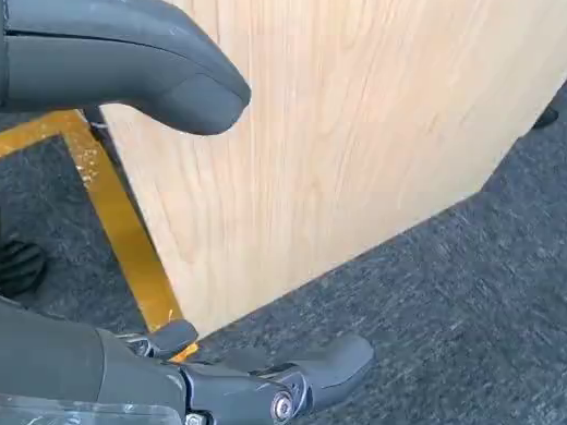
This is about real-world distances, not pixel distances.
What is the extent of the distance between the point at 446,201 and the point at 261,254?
1.466 ft

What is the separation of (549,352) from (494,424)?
17.3 centimetres

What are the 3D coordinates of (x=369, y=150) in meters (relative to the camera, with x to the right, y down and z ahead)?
(0.105, -0.076, 0.602)

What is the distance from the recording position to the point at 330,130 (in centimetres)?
51.6

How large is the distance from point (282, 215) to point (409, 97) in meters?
0.206

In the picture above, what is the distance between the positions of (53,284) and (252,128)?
68.0cm

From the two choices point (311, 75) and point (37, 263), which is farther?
point (37, 263)

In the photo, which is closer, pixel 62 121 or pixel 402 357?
pixel 402 357

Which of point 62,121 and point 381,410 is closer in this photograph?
point 381,410

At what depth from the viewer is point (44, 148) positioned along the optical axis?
1096mm

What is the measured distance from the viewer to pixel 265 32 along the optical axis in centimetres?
35.7

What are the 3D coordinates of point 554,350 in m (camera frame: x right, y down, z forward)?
(0.474, 0.244, 0.854)

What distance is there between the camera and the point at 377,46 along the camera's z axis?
1.466ft

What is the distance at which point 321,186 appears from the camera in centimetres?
60.9

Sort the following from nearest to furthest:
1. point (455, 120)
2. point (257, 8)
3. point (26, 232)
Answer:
1. point (257, 8)
2. point (455, 120)
3. point (26, 232)

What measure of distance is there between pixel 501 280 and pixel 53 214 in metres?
0.927

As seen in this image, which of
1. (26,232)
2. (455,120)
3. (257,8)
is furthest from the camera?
(26,232)

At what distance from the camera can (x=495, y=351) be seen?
2.764 ft

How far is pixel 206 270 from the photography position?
62.2cm

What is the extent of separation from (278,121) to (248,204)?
124 millimetres

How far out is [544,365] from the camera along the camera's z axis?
0.836 m

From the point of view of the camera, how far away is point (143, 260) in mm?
961

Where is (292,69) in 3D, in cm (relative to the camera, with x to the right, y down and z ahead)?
(0.7, -12.1, 40.6)
